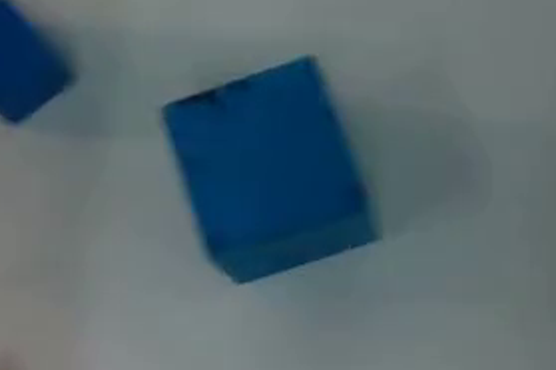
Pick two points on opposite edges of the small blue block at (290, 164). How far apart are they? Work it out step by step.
True size ≈ 4.9 cm
Edge pixels: (189, 200), (347, 145)
Size in the image = √((347 - 189)² + (200 - 145)²) = 167 px
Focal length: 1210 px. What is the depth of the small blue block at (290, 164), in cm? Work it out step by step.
Depth = focal length × true size / size in the image = 1210 × 4.9 / 167 = 35.5 cm
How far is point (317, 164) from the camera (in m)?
0.349
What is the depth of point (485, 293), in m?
0.383
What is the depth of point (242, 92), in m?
0.359
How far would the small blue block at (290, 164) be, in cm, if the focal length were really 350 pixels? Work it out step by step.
Depth = focal length × true size / size in the image = 350 × 4.9 / 167 = 10.3 cm
